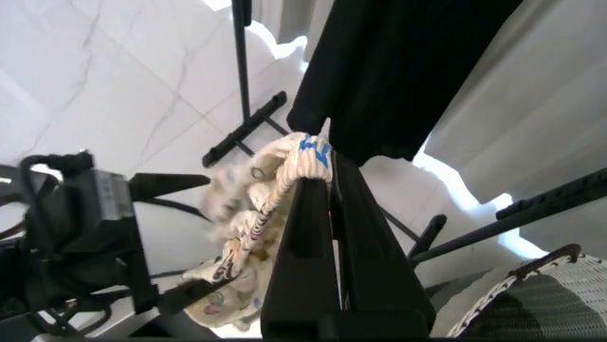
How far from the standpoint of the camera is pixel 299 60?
4.061 ft

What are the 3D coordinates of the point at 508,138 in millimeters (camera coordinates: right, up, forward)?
(617, 95, 898)

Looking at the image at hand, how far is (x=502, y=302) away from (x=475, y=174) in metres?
0.413

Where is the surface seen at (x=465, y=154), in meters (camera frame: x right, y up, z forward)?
(0.568, 0.055, 1.050)

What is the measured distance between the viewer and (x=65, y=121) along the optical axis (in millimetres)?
1016

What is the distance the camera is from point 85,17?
1.202 metres

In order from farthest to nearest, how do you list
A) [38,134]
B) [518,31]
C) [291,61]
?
[291,61], [38,134], [518,31]

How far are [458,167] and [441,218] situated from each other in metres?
0.213

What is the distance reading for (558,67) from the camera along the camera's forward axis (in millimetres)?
709

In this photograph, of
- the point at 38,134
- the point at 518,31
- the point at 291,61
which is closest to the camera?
the point at 518,31

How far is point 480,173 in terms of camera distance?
1.036 m

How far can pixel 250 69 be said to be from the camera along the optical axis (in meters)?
1.196

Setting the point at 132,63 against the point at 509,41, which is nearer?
the point at 509,41

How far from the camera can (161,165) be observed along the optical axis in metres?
1.000

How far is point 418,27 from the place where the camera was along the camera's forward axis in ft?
1.372

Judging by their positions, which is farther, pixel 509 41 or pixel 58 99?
pixel 58 99

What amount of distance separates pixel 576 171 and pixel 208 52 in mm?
1271

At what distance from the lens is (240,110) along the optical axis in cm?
111.7

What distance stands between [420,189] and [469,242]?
40.4 cm

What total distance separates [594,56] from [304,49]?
89.1 cm

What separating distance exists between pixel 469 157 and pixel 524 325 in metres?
0.520

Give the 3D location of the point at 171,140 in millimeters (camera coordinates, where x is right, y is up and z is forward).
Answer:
(-438, 102, 1039)
